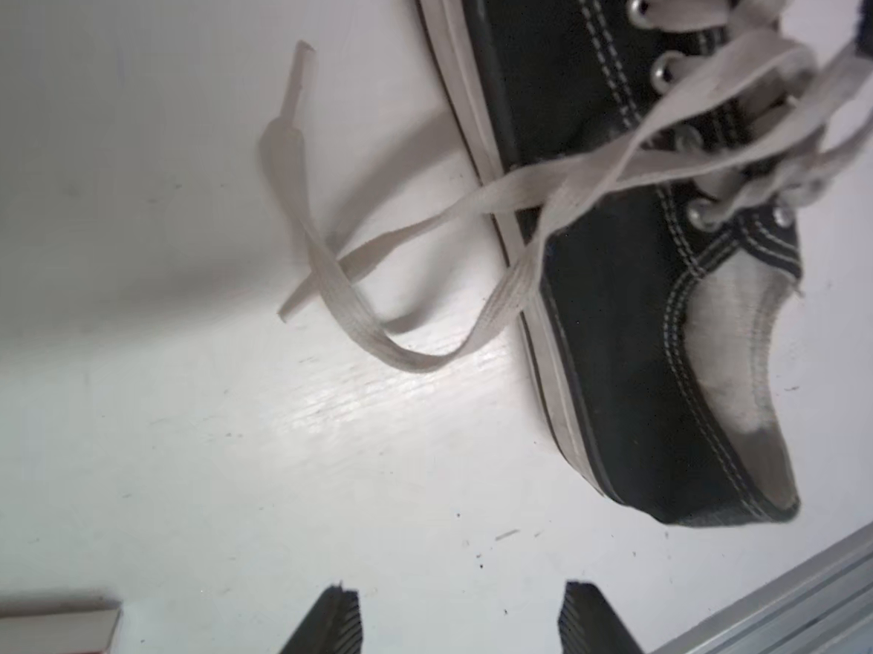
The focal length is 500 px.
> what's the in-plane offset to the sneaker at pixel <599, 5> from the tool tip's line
Right 31 millimetres, up 98 millimetres.
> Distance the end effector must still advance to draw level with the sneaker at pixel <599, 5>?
72 millimetres.
